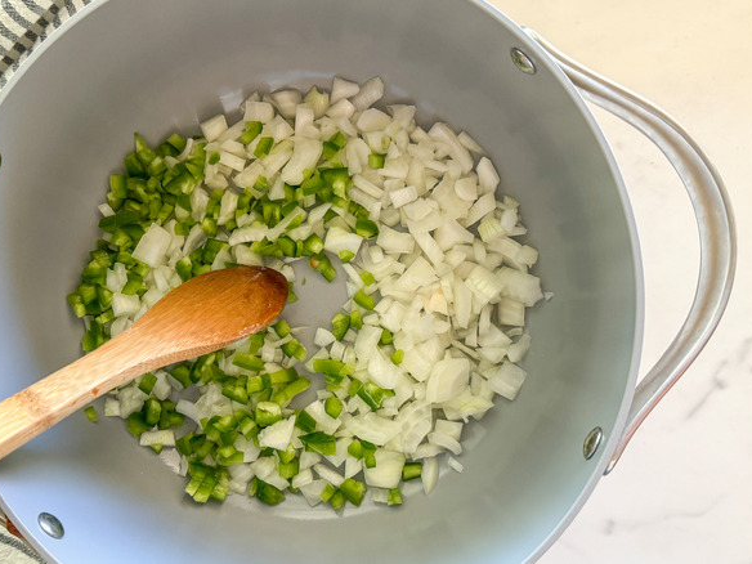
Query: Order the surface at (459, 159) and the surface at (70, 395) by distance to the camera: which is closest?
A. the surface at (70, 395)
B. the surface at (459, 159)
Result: A. the surface at (70, 395)
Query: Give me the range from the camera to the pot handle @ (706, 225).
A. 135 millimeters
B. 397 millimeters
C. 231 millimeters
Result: B. 397 millimeters
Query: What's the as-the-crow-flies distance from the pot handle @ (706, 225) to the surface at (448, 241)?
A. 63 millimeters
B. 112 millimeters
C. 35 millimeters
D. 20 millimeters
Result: B. 112 millimeters
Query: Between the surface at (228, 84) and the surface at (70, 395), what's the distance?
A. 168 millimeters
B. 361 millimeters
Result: A. 168 millimeters
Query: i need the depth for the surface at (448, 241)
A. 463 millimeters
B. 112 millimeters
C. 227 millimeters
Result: A. 463 millimeters
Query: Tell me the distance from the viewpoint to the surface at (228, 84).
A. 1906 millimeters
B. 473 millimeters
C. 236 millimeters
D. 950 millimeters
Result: B. 473 millimeters
